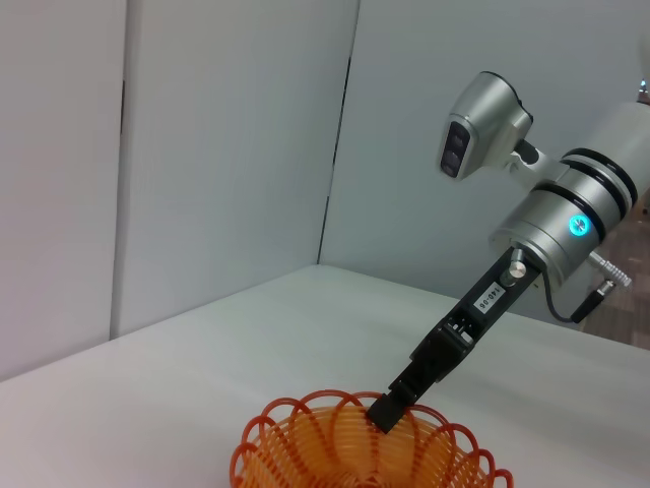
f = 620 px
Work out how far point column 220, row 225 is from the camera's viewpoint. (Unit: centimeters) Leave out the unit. 70.3
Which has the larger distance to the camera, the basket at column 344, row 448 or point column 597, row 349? point column 597, row 349
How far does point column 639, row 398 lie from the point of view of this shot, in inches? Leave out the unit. 24.8
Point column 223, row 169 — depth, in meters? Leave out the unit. 0.679
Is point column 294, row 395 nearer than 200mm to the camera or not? no
